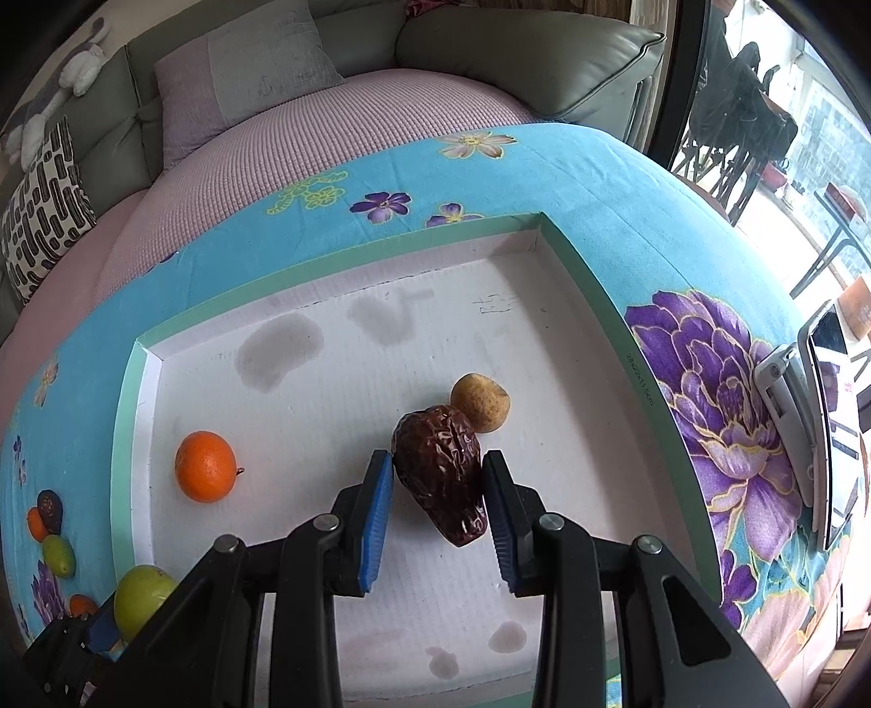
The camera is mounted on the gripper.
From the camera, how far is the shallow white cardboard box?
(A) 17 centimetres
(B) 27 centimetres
A
